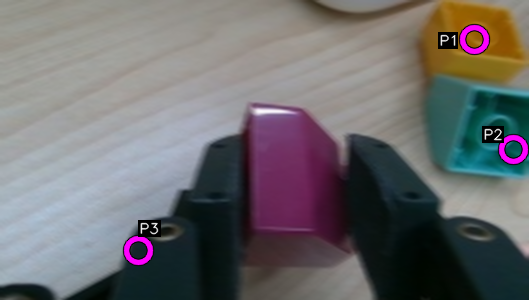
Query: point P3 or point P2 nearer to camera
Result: point P3
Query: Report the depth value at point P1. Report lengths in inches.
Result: about 6.4 in
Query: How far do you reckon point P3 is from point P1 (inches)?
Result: about 6.2 in
